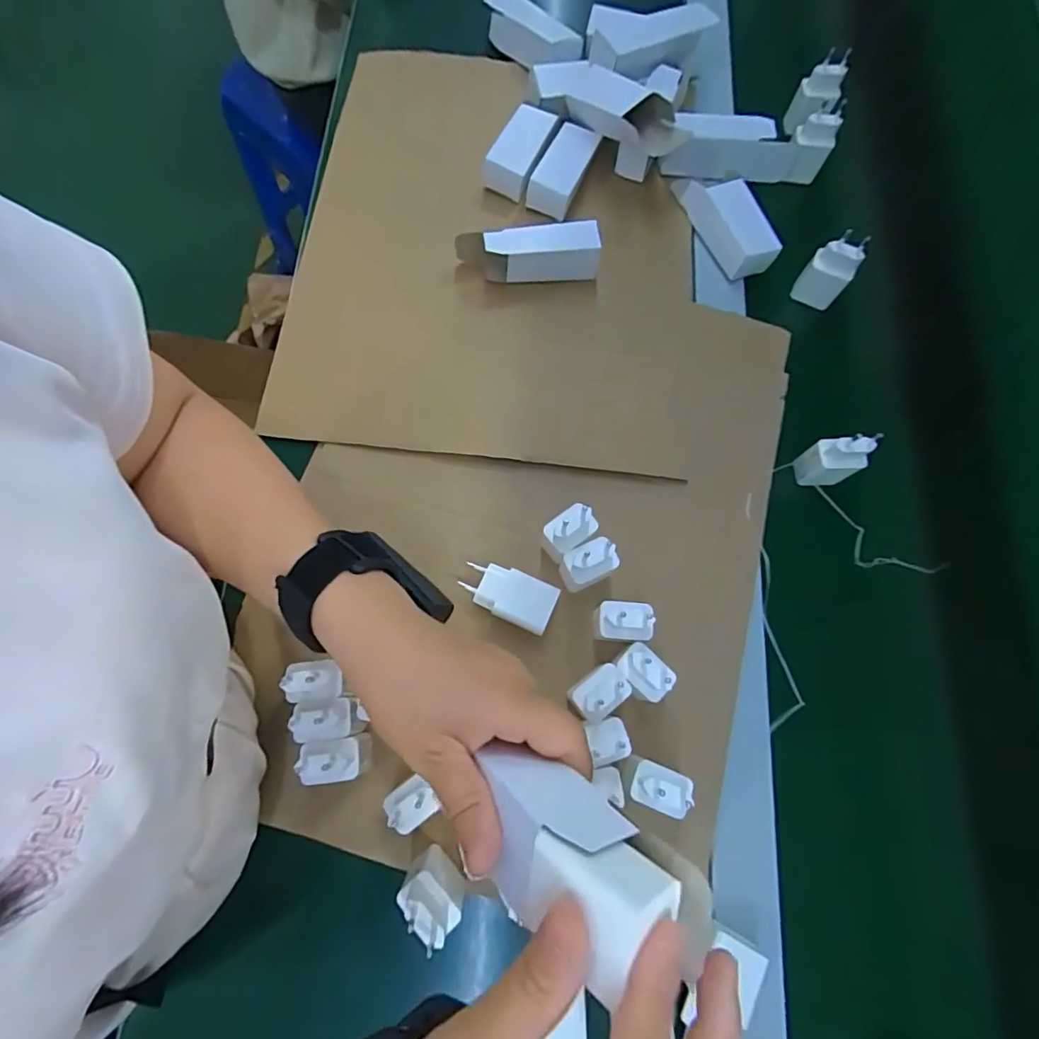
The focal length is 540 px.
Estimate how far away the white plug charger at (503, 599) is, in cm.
43.8
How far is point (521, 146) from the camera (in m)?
0.547
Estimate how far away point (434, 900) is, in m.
0.345
